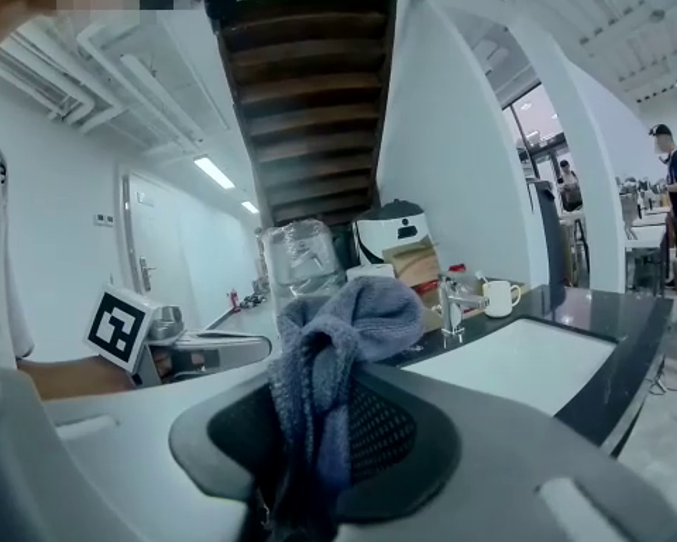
Prompt: Point (447, 316) or point (392, 216), which one's closer?
Response: Point (447, 316) is the nearer one.

Prompt: If I'm looking through this camera, how far away is point (289, 184)?
Response: I'd say 216 centimetres.

Prompt: Point (285, 188) or point (418, 287): which one is nearer the camera?
Response: Point (418, 287), by the look of it.

Prompt: how far away is point (169, 192) from the camera in this shot
Response: Looks like 214 centimetres.

Prompt: Find the distance between point (127, 267) and the camera.
Response: Point (127, 267) sits about 139 centimetres away.

